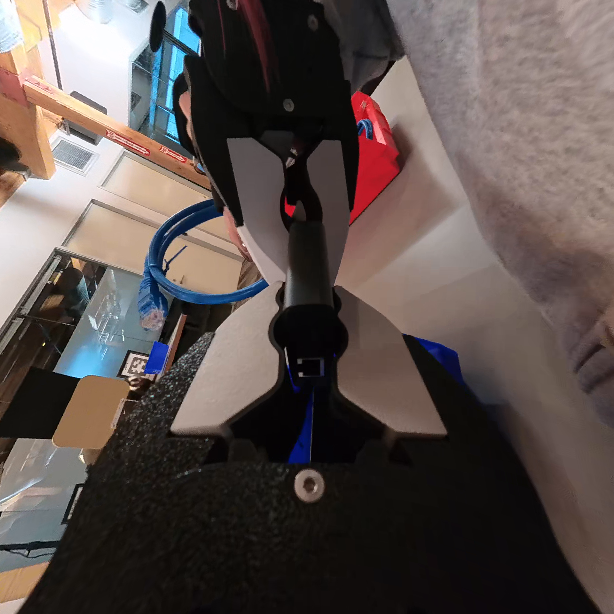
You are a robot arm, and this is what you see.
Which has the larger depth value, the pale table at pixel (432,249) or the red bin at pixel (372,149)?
The farther one is the red bin.
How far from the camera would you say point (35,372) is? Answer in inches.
Approximately 46.6 inches.
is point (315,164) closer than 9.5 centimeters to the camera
Nope
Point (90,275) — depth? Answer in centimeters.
I'd estimate 355.0 centimeters.
